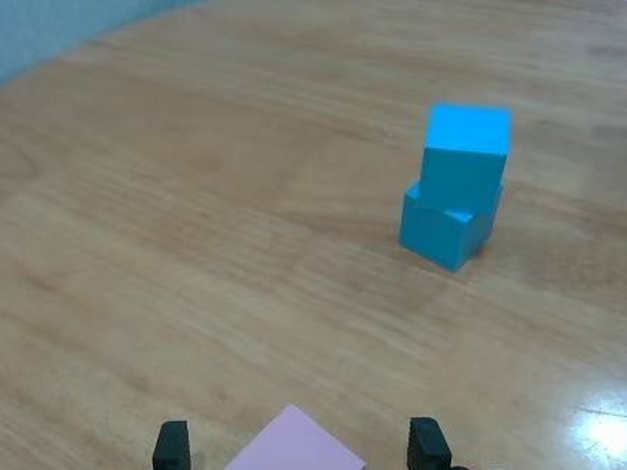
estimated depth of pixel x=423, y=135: 324 mm.
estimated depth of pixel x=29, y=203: 297 mm.
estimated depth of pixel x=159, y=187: 302 mm.
